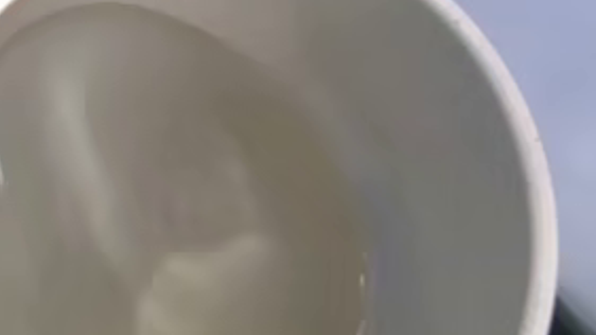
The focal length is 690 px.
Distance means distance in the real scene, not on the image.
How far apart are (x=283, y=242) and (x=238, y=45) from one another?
34 mm

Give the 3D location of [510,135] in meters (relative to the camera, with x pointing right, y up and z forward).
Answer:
(0.024, 0.003, 0.087)

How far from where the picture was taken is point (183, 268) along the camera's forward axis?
11.7 centimetres

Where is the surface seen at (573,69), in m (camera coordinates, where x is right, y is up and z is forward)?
(0.111, 0.040, 0.321)

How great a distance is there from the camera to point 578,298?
437mm

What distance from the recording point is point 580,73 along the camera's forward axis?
1.053 ft

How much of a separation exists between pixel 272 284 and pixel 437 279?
3.0 centimetres

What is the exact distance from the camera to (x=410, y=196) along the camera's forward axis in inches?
4.19

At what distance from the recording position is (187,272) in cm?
11.7

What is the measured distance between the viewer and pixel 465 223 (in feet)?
0.312

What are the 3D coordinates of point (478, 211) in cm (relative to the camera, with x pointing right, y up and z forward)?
(2.2, -0.6, 9.3)

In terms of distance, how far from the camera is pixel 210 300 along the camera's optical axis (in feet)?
0.381

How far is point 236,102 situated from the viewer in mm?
115

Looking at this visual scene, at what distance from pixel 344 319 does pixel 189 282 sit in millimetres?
26

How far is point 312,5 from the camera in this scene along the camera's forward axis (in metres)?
0.099
